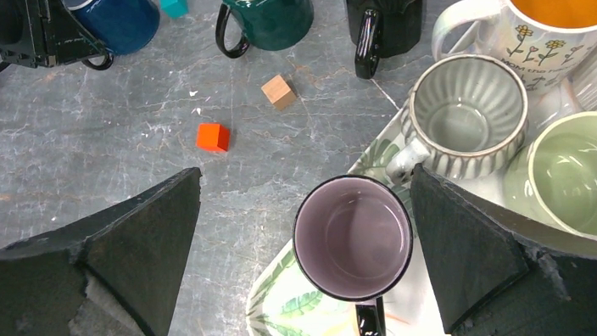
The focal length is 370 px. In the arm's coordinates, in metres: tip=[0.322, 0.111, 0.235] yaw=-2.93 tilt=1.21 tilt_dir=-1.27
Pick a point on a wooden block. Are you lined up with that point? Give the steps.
Wooden block: at (276, 89)
Where the gripper would land if lowered straight down: (358, 219)
Error right in the picture: about -0.079 m
Error up in the picture: about 0.134 m
Picture right, in the arm's axes = (cos(yaw), sin(yaw)) = (cos(-2.93), sin(-2.93)) = (-0.978, -0.210)
Picture up, in the arm's axes = (-sin(yaw), cos(yaw)) = (0.210, -0.978)
Move = error right * picture right + error up * picture up = -0.079 * (-0.978, -0.210) + 0.134 * (0.210, -0.978) = (0.105, -0.114) m
Target = tip + move = (0.322, 0.111) + (0.105, -0.114) = (0.427, -0.003) m
Distance to move = sqrt(0.105^2 + (-0.114)^2) = 0.155 m
Lined up (within 0.02 m)? 0.155 >= 0.02, so no
